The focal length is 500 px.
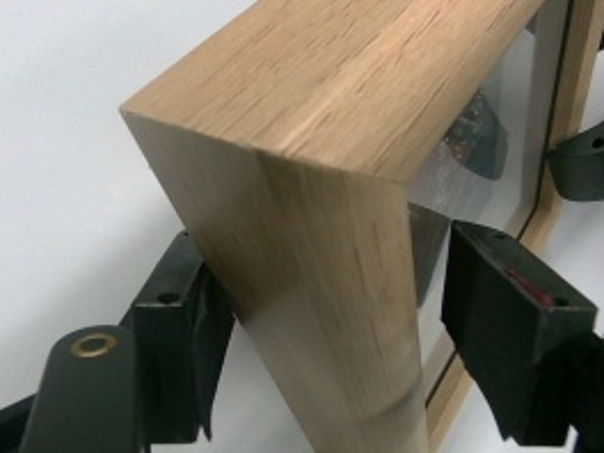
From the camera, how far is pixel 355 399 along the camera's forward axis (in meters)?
0.078

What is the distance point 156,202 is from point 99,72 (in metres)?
0.070

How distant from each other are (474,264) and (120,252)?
0.400 ft

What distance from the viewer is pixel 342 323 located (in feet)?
0.204

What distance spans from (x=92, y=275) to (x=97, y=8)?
136mm

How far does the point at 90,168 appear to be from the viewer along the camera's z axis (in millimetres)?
180

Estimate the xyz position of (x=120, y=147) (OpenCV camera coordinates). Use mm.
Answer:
(-69, -30, 187)

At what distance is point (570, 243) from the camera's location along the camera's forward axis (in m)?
0.196

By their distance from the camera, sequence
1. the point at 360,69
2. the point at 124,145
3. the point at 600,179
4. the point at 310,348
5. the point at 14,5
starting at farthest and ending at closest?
the point at 14,5, the point at 124,145, the point at 600,179, the point at 310,348, the point at 360,69

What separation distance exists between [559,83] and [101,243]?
5.73 inches

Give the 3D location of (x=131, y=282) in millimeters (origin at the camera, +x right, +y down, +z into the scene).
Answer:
(-56, 18, 160)

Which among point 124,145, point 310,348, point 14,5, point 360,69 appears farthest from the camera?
point 14,5

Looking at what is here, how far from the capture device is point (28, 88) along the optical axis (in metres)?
0.195

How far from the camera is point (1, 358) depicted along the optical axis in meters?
0.142

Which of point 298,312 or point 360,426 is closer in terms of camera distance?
point 298,312

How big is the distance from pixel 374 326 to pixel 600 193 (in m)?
0.112

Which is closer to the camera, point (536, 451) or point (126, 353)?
point (126, 353)

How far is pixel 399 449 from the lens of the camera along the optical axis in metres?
0.093

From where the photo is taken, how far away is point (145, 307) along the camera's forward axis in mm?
70

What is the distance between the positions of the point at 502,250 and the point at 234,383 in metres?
0.096

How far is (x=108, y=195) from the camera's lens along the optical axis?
6.91 inches

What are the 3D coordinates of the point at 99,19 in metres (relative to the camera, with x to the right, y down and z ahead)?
(-0.091, -0.093, 0.221)

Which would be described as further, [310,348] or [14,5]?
[14,5]
